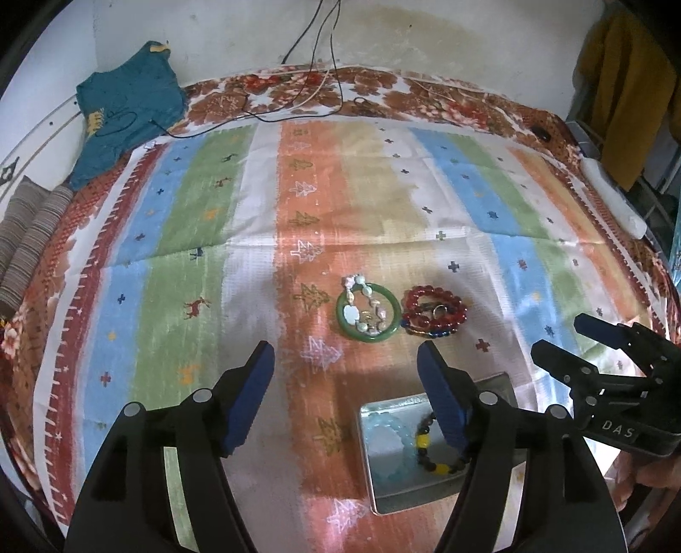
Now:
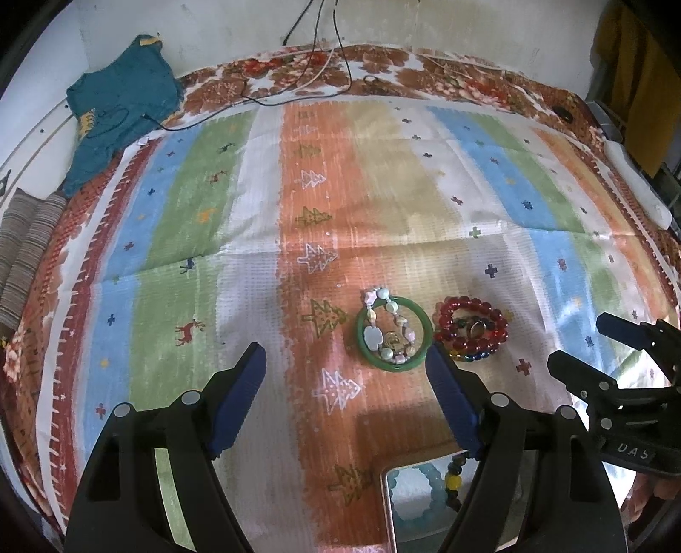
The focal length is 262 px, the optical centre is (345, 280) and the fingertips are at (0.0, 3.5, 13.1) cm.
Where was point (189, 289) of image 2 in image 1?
[197, 273]
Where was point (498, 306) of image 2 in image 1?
[459, 295]
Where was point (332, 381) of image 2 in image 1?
[316, 347]
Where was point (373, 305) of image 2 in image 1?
[351, 288]
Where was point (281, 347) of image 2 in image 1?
[275, 319]
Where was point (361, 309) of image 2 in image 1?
[342, 292]
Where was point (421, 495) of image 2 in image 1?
[394, 451]
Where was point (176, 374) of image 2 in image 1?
[182, 343]
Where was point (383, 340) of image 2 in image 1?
[359, 317]
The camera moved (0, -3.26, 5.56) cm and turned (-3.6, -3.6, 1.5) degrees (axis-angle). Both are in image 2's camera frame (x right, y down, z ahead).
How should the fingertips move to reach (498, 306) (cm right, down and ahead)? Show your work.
In image 1: (459, 295)
Lens distortion: too large to triangulate
Depth ≈ 24.4 cm
Right of the camera ≈ 16.3 cm
Down from the camera ≈ 2.8 cm
Offset = (right, down, depth) − fingertips = (16.3, 2.8, 24.4) − (0.0, 3.5, 13.1) = (16.3, -0.7, 11.3) cm
Between the fingers? no
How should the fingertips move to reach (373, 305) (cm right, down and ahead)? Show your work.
In image 1: (351, 288)
Lens distortion: small
Without the rotation = (351, 288) rotated by (3.6, 3.6, -1.5) degrees = (368, 271)
Parallax in y = 271 − 305 = -34 px
Pixels from centre = 271 − 280 = -9 px
Depth = (focal length × move down − pixels from centre × move ahead) / parallax = (262 × (-3.26) − (-9) × 5.56) / (-34) = (-854.12 − (-50.04)) / (-34) = -804.08 / (-34) = 23.6 cm
Right of the camera = (x − centre x) × depth / focal length = (373 − 345) × 23.6 / 262 = 2.5 cm
Down from the camera = (y − centre y) × depth / focal length = (305 − 280) × 23.6 / 262 = 2.3 cm
Offset = (right, down, depth) − fingertips = (2.5, 2.3, 23.6) − (0.0, 3.5, 13.1) = (2.5, -1.2, 10.5) cm
Between the fingers? no
